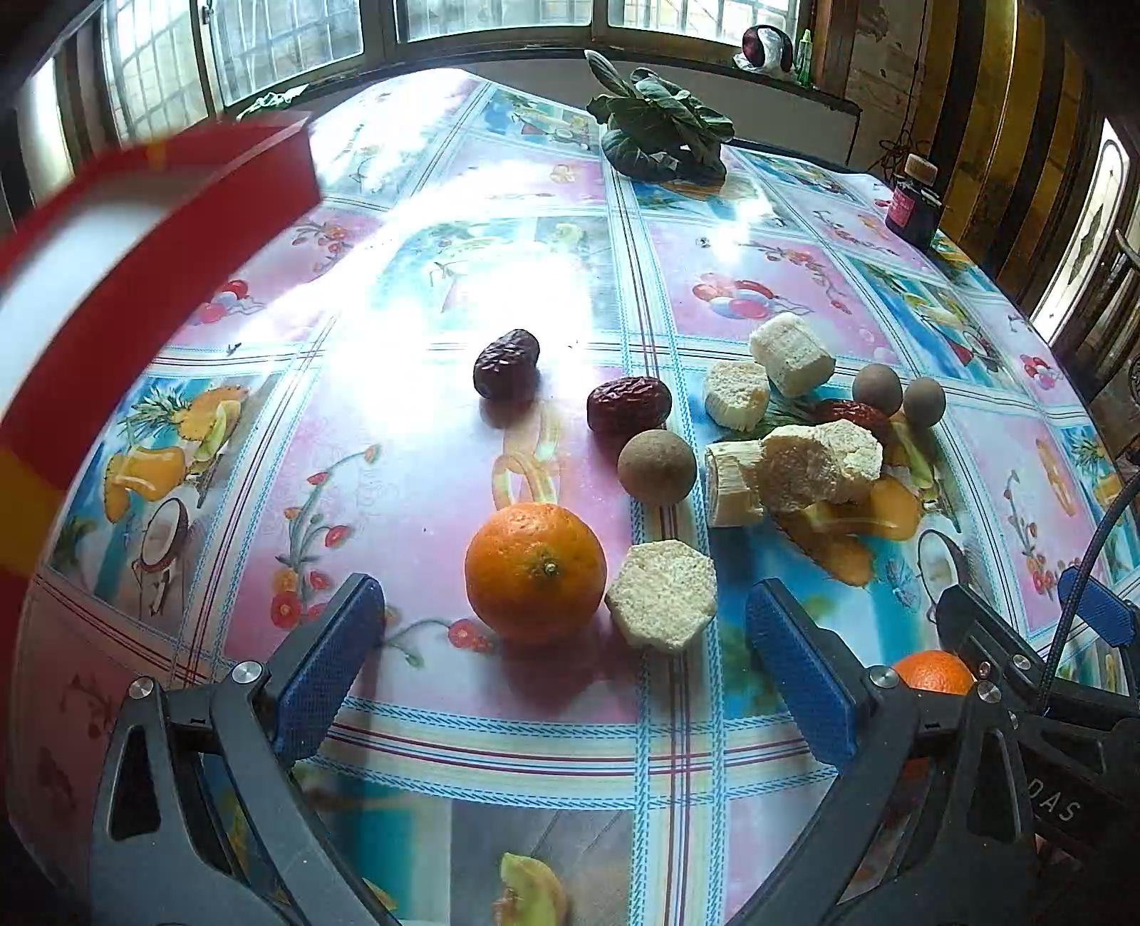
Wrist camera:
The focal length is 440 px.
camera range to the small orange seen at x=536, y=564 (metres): 0.090
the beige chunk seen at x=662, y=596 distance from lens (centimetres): 9.7
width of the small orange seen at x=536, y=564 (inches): 1.3
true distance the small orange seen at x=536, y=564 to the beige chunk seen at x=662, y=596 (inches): 1.2
